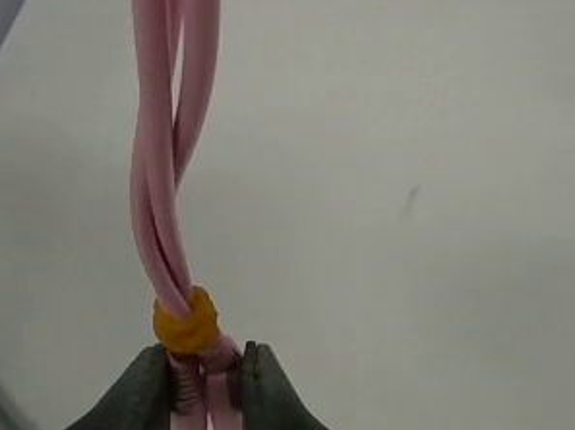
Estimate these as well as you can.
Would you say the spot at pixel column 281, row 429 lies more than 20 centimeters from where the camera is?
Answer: no
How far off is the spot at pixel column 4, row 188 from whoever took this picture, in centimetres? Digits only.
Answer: 51.8
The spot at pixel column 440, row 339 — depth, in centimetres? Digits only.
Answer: 27.3
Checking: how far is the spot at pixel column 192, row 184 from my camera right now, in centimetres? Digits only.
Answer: 39.3
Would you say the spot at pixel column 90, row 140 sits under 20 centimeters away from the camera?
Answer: no
